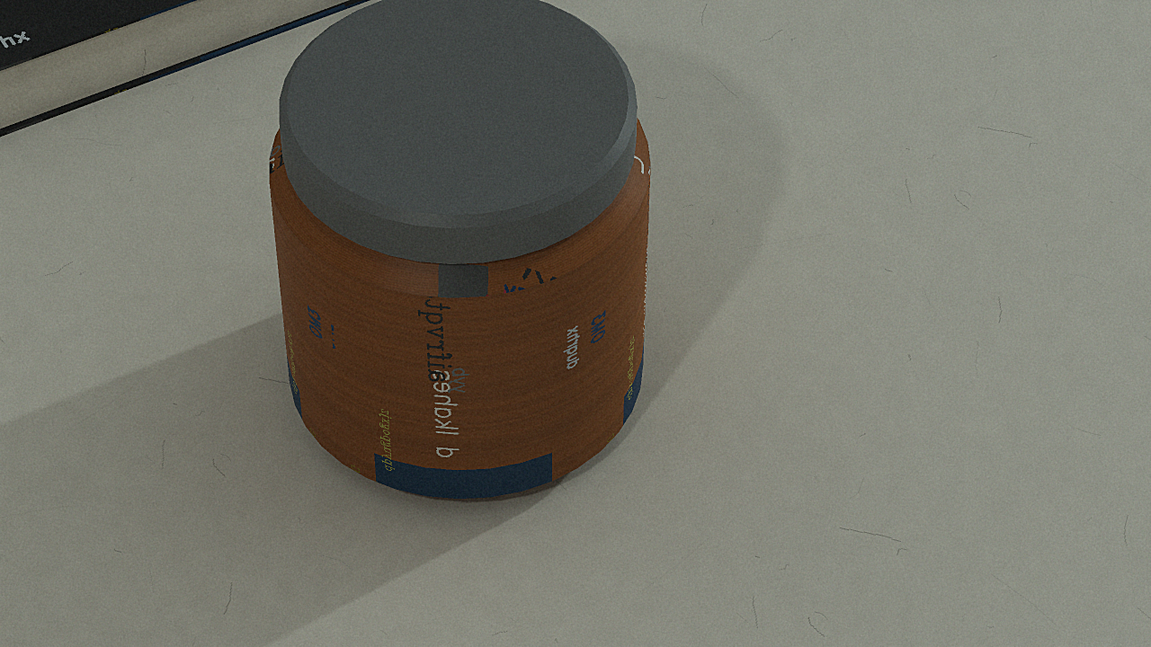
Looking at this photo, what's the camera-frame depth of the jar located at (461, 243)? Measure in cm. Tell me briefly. The camera is 59.5 cm from the jar located at (461, 243).
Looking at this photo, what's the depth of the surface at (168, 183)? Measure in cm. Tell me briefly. The camera is 73.5 cm from the surface at (168, 183).
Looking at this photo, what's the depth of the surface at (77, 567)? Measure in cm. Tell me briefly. The camera is 64.4 cm from the surface at (77, 567).
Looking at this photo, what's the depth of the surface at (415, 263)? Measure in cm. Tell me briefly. The camera is 60.3 cm from the surface at (415, 263).
